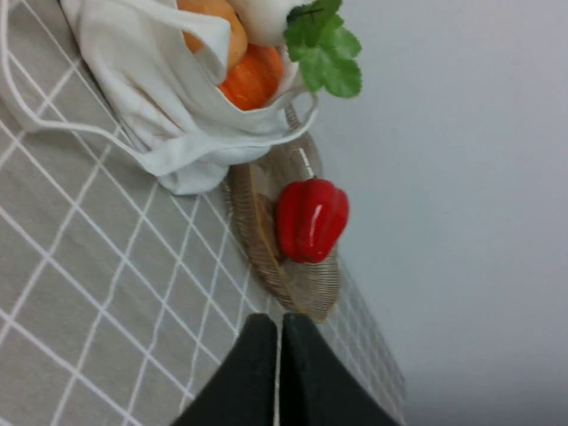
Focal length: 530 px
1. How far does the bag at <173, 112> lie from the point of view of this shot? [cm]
It's roughly 34.0 cm from the lens.
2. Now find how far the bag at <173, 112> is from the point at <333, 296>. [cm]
Best guess: 32.6 cm.
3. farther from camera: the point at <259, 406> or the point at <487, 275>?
The point at <487, 275>.
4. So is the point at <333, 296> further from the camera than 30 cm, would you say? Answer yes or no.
yes
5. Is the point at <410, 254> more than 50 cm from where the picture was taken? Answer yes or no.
yes
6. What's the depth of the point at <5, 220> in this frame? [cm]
Roughly 24.5 cm from the viewpoint.
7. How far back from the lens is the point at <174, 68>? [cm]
32.0 cm from the camera.
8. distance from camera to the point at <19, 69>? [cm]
About 27.3 cm.
